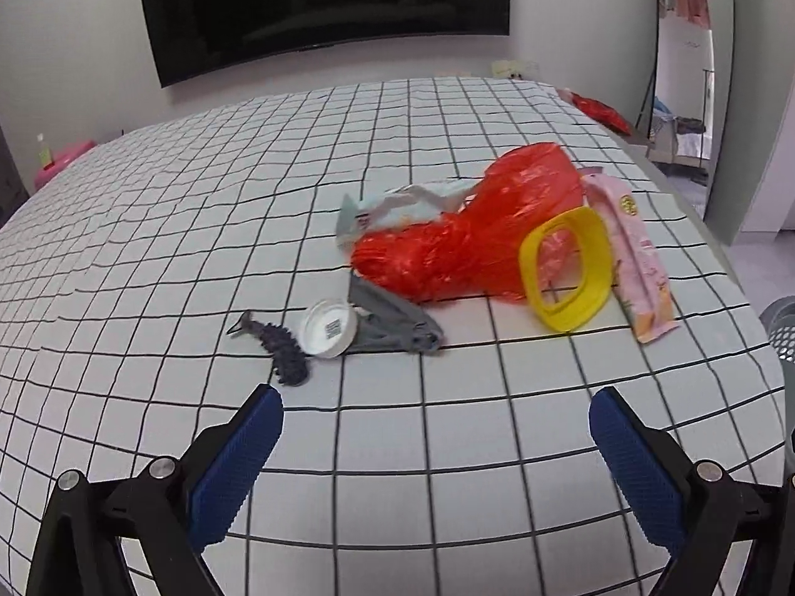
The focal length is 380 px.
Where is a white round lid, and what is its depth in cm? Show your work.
Pixel: (329, 329)
Opposite edges: (310, 356), (344, 302)
Span in pixels = sqrt((344 - 310)^2 + (356 - 302)^2) = 64 px
True span ≈ 3.9 cm
Distance from the camera = focal length * true span / span in pixels = 380 * 3.9 / 64 = 23.2 cm
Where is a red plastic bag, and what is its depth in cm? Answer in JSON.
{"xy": [468, 232], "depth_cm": 23.2}
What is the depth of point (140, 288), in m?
0.27
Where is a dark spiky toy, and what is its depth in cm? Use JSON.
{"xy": [284, 354], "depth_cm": 21.3}
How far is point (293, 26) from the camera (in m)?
1.09
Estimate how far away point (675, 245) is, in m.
0.29
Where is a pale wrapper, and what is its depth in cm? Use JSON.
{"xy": [400, 207], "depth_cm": 25.6}
